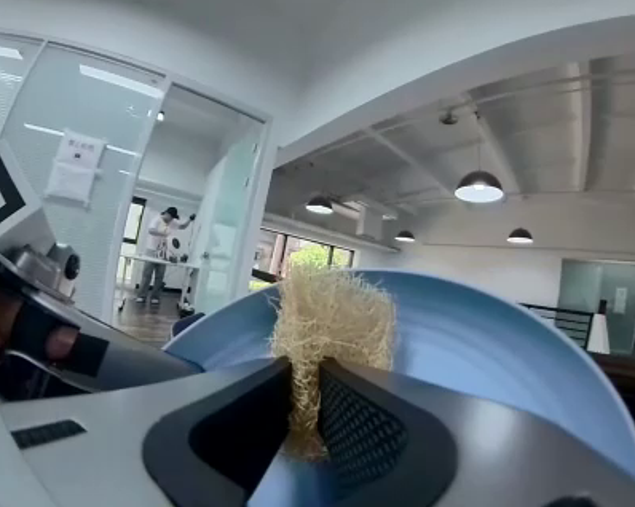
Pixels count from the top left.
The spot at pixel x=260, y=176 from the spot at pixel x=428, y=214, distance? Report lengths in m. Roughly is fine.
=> Roughly 6.1 meters
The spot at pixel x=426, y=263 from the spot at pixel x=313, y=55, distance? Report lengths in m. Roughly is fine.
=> Roughly 6.2 meters
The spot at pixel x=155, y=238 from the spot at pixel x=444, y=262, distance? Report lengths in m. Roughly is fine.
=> Roughly 6.9 meters
